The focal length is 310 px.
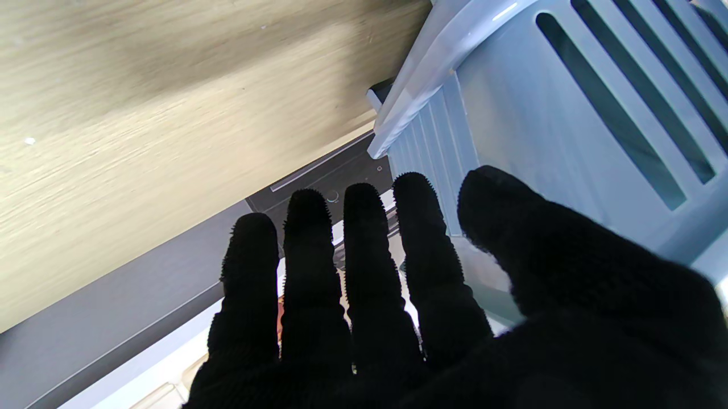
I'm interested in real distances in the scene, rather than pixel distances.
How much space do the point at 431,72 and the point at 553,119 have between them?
0.064 m

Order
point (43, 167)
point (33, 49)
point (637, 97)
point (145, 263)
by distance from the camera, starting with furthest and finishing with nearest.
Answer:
point (145, 263) → point (43, 167) → point (637, 97) → point (33, 49)

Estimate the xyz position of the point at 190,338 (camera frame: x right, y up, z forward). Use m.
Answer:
(-0.272, -0.209, 0.473)

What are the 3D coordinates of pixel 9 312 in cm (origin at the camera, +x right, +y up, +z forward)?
(-39.7, -12.2, 33.5)

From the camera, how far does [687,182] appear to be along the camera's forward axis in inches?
4.96

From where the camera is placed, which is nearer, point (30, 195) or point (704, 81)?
point (704, 81)

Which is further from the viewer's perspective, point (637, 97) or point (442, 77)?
point (442, 77)

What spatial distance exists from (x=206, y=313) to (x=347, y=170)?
0.330 m

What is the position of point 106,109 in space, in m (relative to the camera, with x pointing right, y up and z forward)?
(-0.128, 0.045, 0.151)

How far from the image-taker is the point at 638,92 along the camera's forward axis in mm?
132

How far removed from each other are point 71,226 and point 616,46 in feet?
1.199

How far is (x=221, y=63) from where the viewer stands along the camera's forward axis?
16.8 cm

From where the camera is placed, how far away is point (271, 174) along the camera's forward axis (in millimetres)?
424

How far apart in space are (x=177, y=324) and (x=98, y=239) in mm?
252

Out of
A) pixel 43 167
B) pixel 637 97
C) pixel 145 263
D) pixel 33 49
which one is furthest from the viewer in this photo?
pixel 145 263

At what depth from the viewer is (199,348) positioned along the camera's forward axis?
48.5 cm

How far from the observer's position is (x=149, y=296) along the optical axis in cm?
47.8

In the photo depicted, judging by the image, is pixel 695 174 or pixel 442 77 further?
pixel 442 77

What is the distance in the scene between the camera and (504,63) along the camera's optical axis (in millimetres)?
141

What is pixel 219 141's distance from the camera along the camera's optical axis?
252 mm

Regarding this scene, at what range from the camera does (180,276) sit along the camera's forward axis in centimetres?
48.9

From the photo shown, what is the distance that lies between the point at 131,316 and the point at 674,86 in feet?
2.106

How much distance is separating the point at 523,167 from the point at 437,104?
0.254ft
